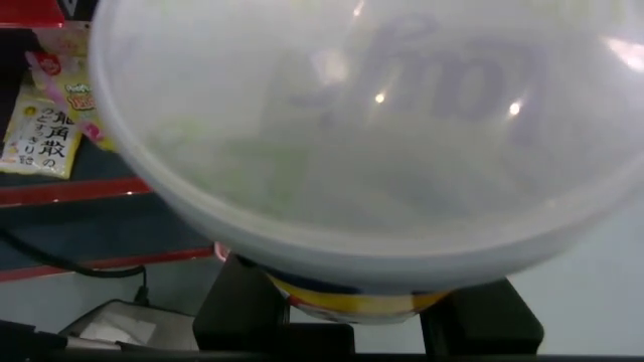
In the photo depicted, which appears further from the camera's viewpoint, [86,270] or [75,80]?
[86,270]

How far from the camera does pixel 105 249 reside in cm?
100.6

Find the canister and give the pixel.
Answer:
[363, 151]

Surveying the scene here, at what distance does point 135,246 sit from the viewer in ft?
3.338

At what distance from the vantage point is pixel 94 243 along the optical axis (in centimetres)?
100.4

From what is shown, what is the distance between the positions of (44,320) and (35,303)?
6.1 cm

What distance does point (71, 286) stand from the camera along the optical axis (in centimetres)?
100.4

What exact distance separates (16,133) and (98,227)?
42.9 cm

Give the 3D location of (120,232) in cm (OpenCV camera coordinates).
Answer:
(-61.8, 16.2, 102.0)

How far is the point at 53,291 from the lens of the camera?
0.995m

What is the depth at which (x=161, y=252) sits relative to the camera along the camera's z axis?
1021 mm

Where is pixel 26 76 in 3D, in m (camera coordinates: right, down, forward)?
(-0.650, -0.231, 0.731)

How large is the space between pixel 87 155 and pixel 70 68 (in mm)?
196

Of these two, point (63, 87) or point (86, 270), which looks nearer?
point (63, 87)

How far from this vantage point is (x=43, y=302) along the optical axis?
3.227 ft

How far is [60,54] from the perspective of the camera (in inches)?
22.02

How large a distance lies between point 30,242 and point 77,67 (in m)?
0.731
